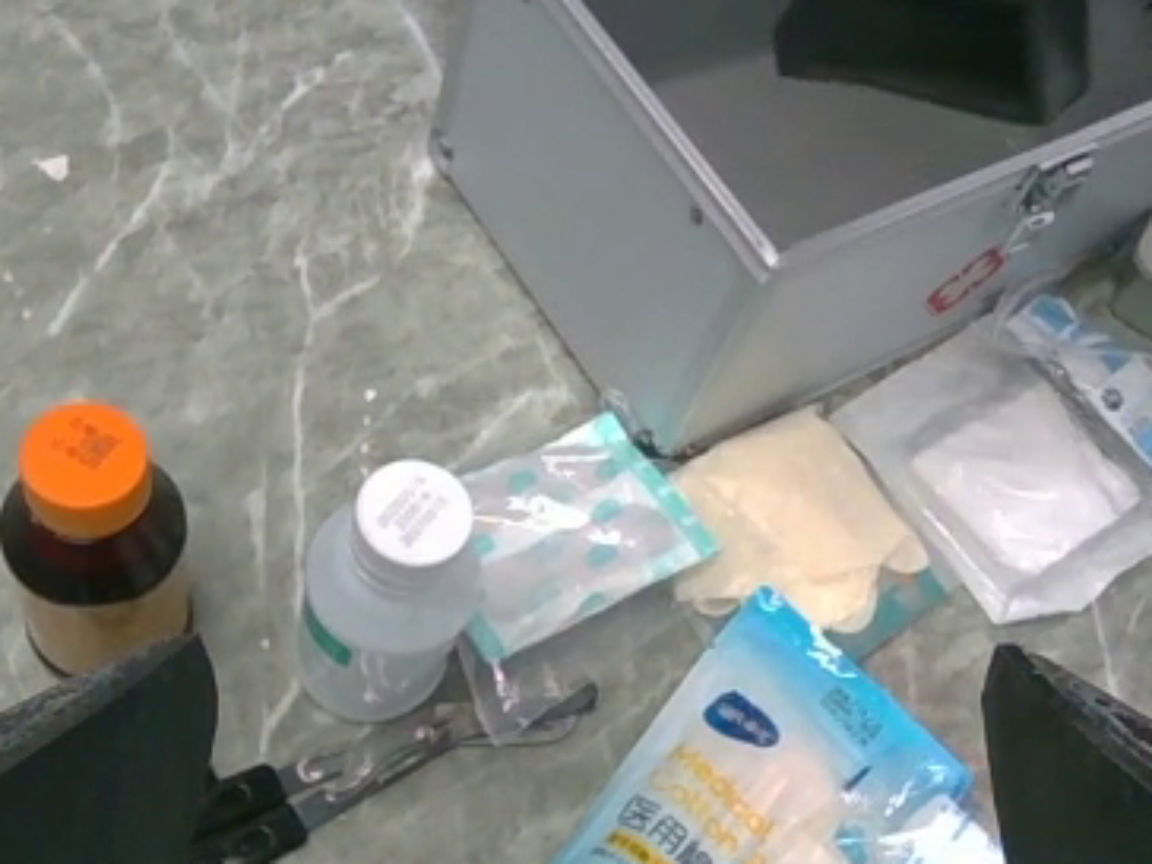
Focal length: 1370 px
the orange cap at x=77, y=450 width: 0.03 metres
farther from viewpoint the orange cap at x=77, y=450 vs the scissors at x=273, y=805: the scissors
distance the orange cap at x=77, y=450 to the scissors at x=273, y=805: 0.12 metres
